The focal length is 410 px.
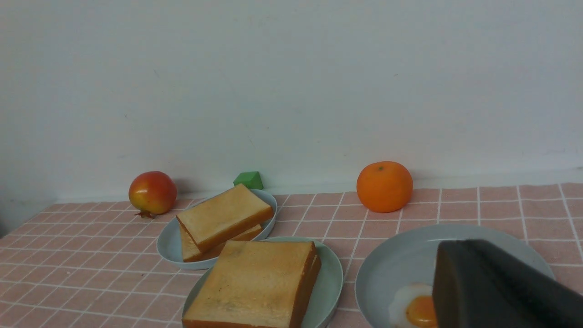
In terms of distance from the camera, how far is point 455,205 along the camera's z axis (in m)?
0.55

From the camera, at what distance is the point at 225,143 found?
709 mm

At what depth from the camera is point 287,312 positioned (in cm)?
40.6

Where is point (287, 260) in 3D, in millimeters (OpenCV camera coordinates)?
(-15, 101, 466)

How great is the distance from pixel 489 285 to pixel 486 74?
1.639 feet

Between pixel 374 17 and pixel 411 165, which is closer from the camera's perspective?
pixel 374 17

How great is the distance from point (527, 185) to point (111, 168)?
740 millimetres

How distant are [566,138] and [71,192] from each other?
944 millimetres

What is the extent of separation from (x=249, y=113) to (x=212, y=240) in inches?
8.37

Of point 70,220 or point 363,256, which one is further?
point 70,220

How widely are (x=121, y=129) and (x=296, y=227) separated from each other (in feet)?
1.31

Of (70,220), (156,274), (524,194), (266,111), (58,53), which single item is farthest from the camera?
(70,220)

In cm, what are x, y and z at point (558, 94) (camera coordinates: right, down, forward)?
(31.2, -9.4, 50.3)

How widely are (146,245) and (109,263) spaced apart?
0.199 feet

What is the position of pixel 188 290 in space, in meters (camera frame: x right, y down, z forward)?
(-0.145, 0.155, 0.538)

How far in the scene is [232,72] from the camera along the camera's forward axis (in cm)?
62.8

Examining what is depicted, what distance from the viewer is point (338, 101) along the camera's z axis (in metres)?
0.60

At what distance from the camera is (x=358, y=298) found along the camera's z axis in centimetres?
42.1

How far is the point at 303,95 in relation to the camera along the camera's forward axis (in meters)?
0.61

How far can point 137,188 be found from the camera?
707mm

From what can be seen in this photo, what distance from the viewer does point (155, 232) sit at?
27.62 inches

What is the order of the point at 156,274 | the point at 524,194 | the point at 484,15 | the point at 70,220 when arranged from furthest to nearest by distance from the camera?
the point at 70,220
the point at 156,274
the point at 524,194
the point at 484,15
